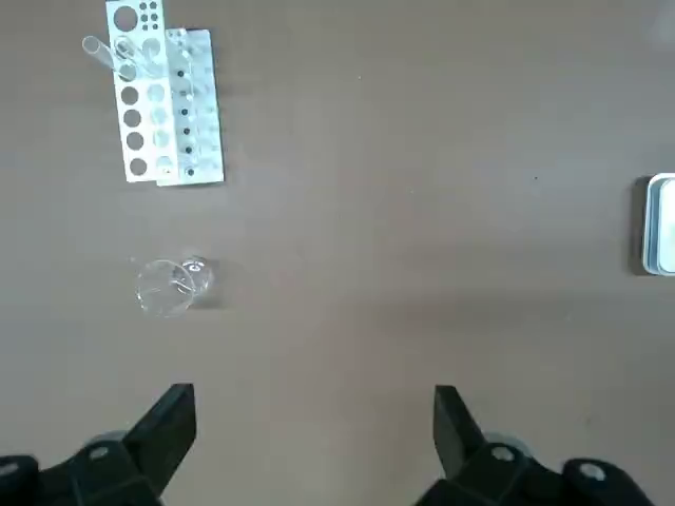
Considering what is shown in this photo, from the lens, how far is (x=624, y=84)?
0.596m

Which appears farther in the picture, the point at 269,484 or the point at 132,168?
the point at 269,484

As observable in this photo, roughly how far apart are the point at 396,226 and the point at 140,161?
364mm

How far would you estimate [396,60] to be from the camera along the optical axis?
1.962 feet

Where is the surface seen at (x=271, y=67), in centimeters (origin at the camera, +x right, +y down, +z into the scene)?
(-10.0, -28.3, 60.2)

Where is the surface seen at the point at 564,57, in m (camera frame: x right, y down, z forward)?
(0.330, -0.296, 0.594)

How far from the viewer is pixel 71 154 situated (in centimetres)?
62.0

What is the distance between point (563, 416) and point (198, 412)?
0.587 meters

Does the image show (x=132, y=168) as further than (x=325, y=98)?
No

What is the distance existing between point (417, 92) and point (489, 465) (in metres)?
0.595

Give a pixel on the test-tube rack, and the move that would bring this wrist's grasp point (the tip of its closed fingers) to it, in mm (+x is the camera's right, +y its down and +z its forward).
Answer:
(164, 104), offset (-214, -246, 359)

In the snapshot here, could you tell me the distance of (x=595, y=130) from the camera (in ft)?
1.980

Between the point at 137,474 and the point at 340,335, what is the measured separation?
0.565 meters

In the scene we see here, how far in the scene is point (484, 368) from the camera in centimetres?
64.4

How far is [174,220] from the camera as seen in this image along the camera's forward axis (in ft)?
2.060

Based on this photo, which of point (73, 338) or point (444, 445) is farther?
point (73, 338)

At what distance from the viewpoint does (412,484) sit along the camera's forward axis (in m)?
0.666

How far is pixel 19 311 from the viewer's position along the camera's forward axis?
64.7 centimetres
